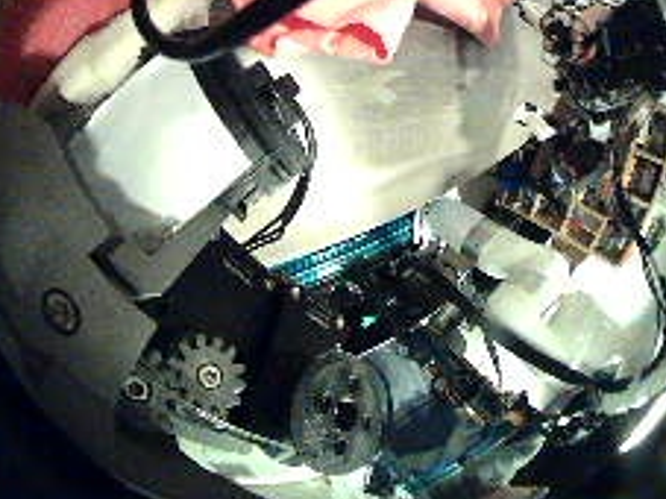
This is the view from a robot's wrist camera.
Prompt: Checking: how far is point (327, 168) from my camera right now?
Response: 233 mm

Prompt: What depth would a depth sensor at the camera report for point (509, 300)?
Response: 304 mm

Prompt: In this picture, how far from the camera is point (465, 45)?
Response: 177 mm

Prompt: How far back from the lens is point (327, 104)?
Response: 184 mm

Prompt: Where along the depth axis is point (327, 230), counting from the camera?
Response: 293 mm

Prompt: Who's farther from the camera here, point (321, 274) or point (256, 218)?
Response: point (321, 274)

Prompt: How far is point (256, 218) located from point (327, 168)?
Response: 96 mm

